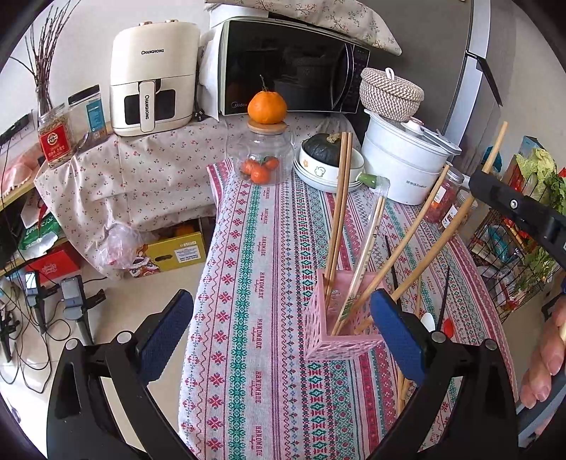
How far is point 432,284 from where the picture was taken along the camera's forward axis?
1.093 feet

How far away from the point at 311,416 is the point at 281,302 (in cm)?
16.1

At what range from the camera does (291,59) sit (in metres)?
0.418

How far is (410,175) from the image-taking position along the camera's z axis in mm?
420

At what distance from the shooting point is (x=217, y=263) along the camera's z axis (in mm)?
317

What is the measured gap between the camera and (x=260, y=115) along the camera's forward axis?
38.5 centimetres

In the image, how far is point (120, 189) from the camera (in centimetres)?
42.2

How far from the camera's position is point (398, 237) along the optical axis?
0.412m

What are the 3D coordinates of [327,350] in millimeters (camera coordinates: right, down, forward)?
(46, 123, 199)

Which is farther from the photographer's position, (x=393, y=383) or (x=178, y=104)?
(x=178, y=104)

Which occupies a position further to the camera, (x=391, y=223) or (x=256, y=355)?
(x=391, y=223)

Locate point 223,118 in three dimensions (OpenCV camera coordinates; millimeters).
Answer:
(-157, -298, 509)

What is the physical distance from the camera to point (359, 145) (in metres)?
0.712

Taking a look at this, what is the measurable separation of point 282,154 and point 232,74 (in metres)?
0.226

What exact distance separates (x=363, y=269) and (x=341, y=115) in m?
0.659

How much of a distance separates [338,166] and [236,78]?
0.306 metres

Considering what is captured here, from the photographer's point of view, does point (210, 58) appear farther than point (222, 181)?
No
